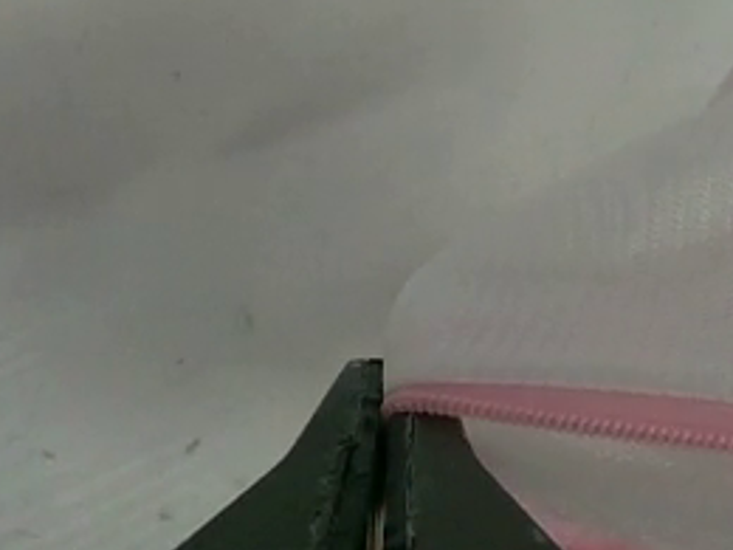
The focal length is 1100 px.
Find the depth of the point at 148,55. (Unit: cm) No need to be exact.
Depth: 22 cm.
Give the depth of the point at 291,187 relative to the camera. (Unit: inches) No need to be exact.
10 in, roughly.
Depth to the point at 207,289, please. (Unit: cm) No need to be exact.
It's roughly 24 cm from the lens.
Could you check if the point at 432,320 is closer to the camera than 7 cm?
Nope
